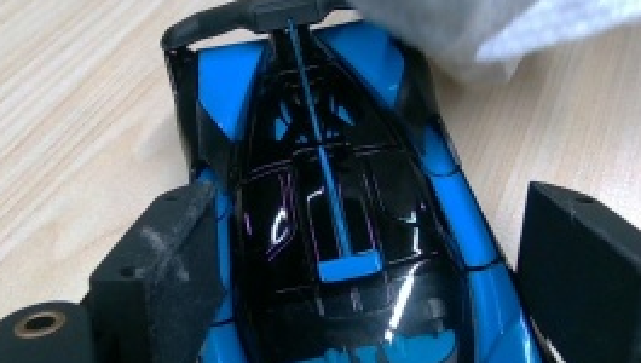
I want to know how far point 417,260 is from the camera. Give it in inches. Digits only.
4.0
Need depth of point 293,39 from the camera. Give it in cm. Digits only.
13.8
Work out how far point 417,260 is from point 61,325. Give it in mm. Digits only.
63
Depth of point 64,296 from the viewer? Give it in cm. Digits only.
13.5
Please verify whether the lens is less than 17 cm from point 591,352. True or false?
true
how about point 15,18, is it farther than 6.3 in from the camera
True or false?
true
